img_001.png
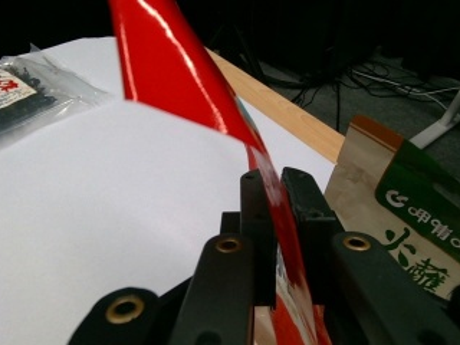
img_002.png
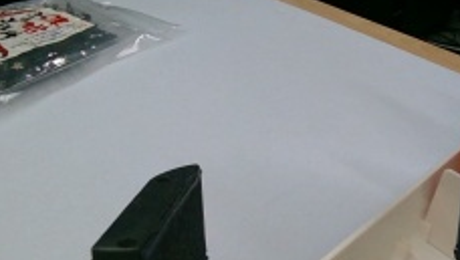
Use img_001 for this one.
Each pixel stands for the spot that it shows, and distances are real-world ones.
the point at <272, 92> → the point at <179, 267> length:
0.337 m
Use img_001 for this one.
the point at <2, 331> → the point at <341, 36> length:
1.611 m
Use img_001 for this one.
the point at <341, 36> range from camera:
1.470 m
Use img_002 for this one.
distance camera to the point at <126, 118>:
0.391 m
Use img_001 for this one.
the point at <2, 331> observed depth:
0.252 m
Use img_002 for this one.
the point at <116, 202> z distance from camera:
0.311 m
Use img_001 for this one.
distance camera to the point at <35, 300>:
0.267 m
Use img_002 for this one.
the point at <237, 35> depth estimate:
0.510 m
